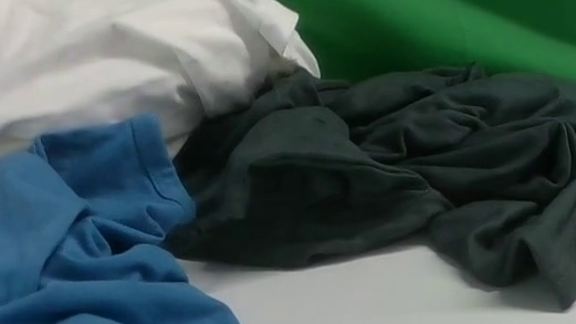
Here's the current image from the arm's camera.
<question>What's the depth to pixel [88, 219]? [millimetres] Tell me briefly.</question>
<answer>From the lens, pixel [88, 219] is about 502 mm away.</answer>
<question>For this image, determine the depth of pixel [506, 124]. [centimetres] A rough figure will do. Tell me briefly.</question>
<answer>Along the camera's viewing axis, pixel [506, 124] is 56 cm out.</answer>
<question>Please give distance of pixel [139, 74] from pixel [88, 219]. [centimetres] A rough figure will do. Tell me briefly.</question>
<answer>The 3D distance between pixel [139, 74] and pixel [88, 219] comes to 11 cm.</answer>
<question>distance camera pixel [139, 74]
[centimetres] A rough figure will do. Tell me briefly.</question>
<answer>The estimated depth of pixel [139, 74] from the camera is 58 cm.</answer>
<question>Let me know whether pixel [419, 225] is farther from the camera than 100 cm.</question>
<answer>No.</answer>
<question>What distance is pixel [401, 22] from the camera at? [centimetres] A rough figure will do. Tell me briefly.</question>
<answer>Pixel [401, 22] has a depth from the camera of 66 cm.</answer>
